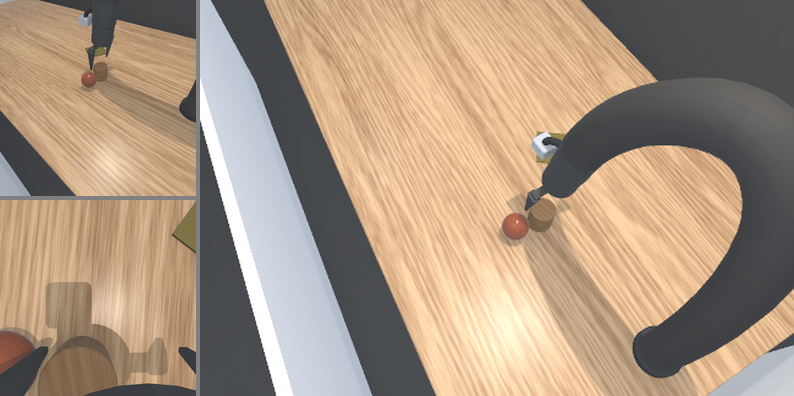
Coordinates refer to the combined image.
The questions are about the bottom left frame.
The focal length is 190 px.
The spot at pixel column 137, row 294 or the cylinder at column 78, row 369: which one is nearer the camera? The cylinder at column 78, row 369, it seems.
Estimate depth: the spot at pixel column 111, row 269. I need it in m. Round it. The spot at pixel column 111, row 269 sits about 0.19 meters away.
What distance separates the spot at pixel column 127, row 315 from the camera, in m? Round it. About 0.19 meters from the camera.
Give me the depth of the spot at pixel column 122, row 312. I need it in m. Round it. Roughly 0.19 meters.
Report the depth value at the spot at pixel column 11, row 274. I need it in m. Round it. Around 0.19 meters.
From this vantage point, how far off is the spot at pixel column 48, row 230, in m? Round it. 0.19 meters.
